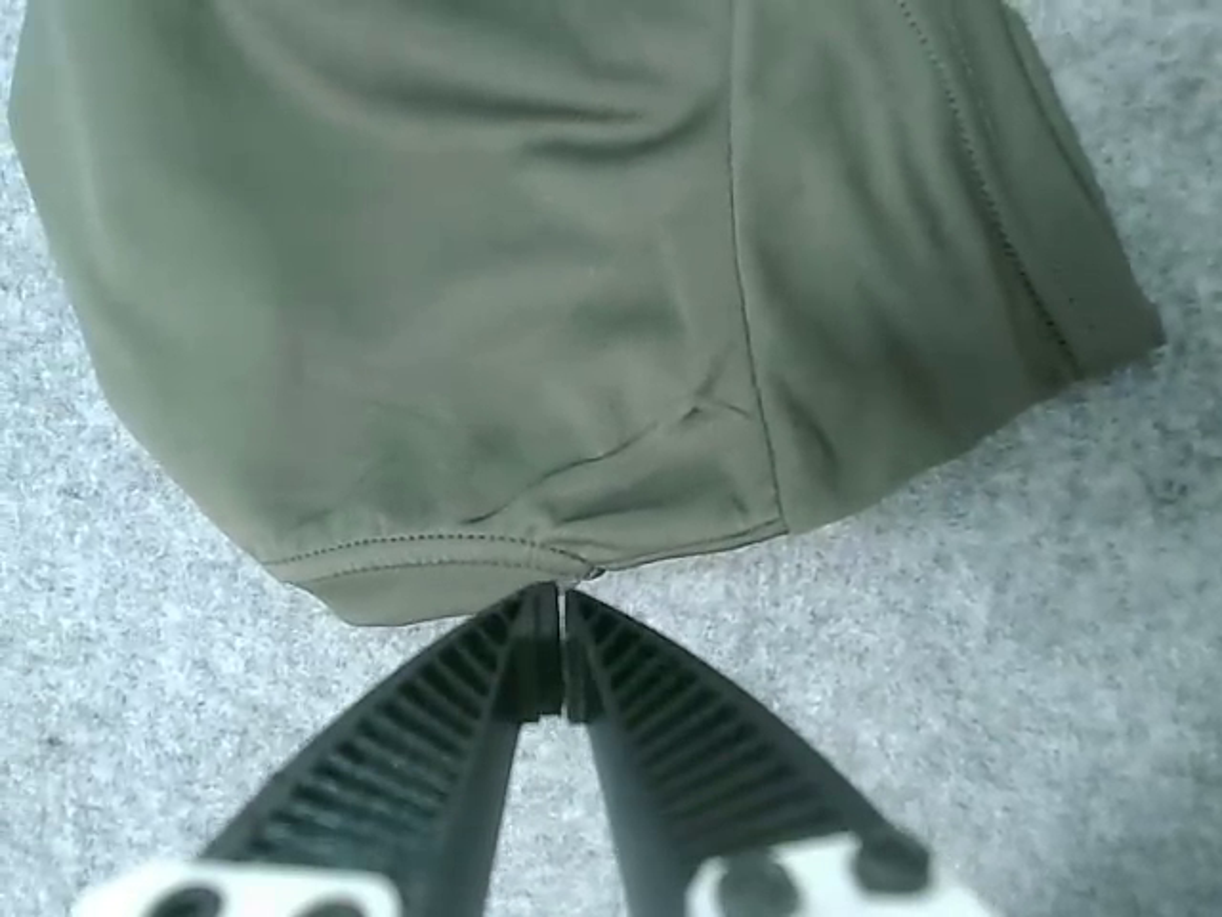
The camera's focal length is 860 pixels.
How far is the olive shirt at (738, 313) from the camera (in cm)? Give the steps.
Physical span: about 27.0 cm
Edge pixels: (77, 313), (1156, 313)
Span in the image = 1156 - 77 = 1079 px
Depth = focal length * physical span / span in the image = 860 * 27.0 / 1079 = 21.5 cm
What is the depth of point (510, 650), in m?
0.12
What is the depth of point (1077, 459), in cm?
19.5
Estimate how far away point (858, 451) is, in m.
0.20
